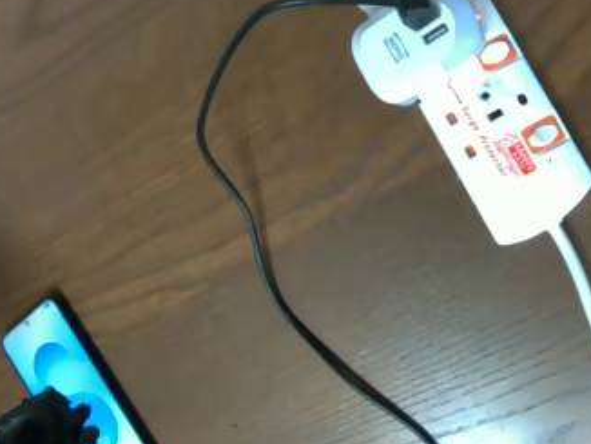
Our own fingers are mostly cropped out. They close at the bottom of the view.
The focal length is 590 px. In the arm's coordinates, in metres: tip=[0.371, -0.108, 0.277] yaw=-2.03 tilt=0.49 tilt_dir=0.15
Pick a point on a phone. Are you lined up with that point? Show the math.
Phone: pixel (49, 347)
Spot straight below the gripper: (484, 250)
Error right in the picture ≈ -0.338 m
Error up in the picture ≈ -0.088 m
Picture right, in the arm's axes = (cos(yaw), sin(yaw)) = (cos(-2.03), sin(-2.03)) = (-0.443, -0.896)
Picture up, in the arm's axes = (-sin(yaw), cos(yaw)) = (0.896, -0.443)
Move = error right · picture right + error up · picture up = -0.338 · (-0.443, -0.896) + (-0.088) · (0.896, -0.443) = (0.071, 0.342) m
New position = tip + move = (0.371, -0.108) + (0.071, 0.342) = (0.442, 0.234) m
Length of the move = √(0.071² + 0.342²) = 0.349 m
Lined up (within 0.02 m)? 0.349 ≥ 0.02, so no
